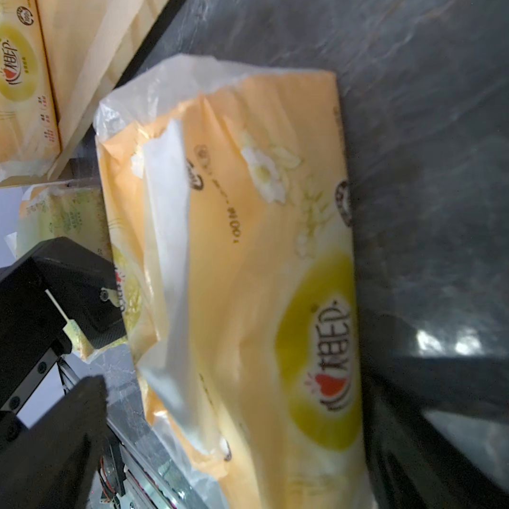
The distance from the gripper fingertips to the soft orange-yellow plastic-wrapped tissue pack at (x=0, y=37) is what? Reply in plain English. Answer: The soft orange-yellow plastic-wrapped tissue pack at (x=0, y=37) sits 264 mm from the gripper's fingertips.
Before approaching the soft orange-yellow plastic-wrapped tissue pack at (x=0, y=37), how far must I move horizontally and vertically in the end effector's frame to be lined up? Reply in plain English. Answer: To line the gripper up with the soft orange-yellow plastic-wrapped tissue pack at (x=0, y=37) in its own frame, it should move 161 mm left and 92 mm up.
